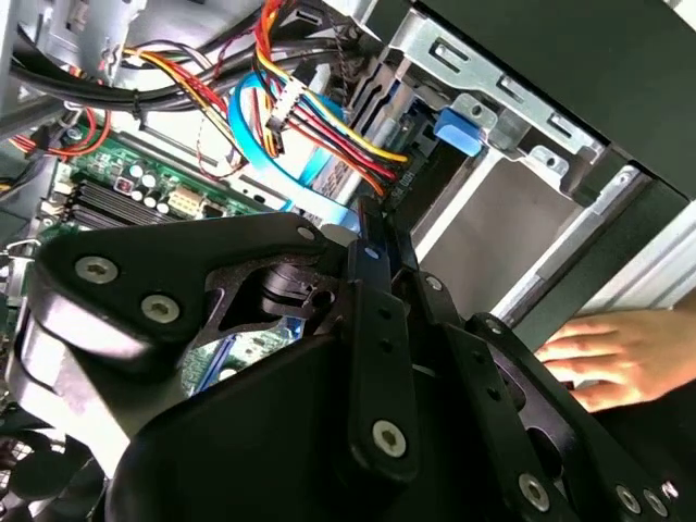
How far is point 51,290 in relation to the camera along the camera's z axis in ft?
0.21

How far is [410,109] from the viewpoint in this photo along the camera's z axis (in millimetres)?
159

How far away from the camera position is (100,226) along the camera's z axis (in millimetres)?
305

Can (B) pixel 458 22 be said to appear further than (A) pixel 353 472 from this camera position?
Yes

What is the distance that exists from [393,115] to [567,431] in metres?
0.12

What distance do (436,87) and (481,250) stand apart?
11.6 cm

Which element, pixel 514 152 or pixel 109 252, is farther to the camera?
pixel 514 152

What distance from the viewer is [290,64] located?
8.32 inches

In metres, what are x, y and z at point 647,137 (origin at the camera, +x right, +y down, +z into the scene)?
(0.099, -0.040, 0.140)

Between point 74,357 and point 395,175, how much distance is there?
0.381 ft

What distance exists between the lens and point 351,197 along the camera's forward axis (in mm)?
172

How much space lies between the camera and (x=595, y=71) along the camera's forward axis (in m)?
0.13

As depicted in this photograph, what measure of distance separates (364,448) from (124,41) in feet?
0.77

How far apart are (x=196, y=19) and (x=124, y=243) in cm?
23.8

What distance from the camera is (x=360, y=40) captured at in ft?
0.75

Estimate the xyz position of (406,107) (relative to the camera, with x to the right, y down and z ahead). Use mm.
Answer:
(22, -56, 159)

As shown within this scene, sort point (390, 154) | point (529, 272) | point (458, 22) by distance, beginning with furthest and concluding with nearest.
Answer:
point (529, 272), point (390, 154), point (458, 22)

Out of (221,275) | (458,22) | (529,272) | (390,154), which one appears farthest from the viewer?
(529,272)

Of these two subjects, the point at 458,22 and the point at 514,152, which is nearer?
the point at 458,22

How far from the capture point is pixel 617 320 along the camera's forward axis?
0.40 meters

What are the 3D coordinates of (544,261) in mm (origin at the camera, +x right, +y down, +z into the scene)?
(78, 1, 169)

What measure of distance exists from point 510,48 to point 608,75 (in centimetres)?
3.3

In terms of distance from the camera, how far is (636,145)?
141 millimetres
